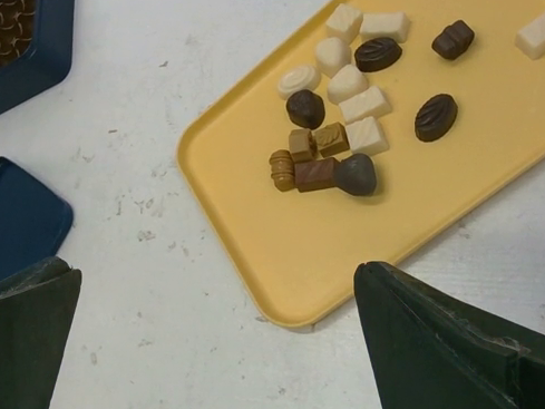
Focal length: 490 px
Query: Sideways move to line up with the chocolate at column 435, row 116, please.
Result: right: 15.3 centimeters
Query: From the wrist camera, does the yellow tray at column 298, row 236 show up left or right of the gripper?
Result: right
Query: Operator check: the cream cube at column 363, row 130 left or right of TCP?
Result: right
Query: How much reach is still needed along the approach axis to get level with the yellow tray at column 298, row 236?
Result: 14.5 centimeters
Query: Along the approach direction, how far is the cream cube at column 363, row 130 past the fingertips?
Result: 19.6 centimeters
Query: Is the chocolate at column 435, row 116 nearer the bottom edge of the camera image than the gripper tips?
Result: no
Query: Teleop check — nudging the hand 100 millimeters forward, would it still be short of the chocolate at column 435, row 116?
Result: yes
